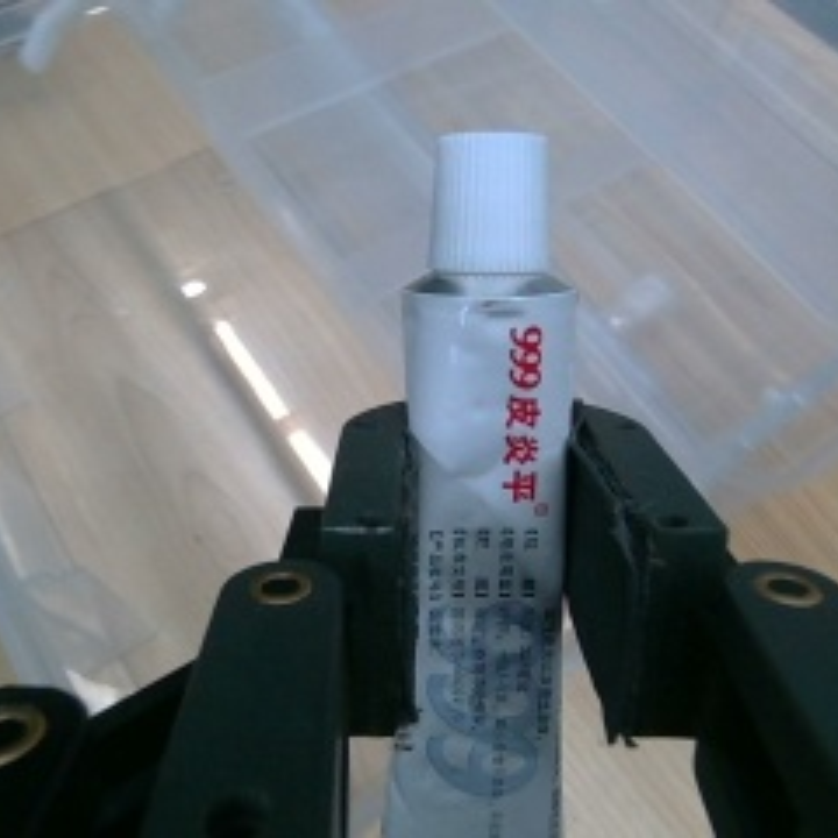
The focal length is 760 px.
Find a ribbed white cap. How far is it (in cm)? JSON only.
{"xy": [490, 225], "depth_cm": 8.9}
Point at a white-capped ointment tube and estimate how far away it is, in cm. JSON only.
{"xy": [476, 759], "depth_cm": 9.2}
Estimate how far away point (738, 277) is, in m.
0.389
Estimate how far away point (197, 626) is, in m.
0.293
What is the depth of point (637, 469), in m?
0.085
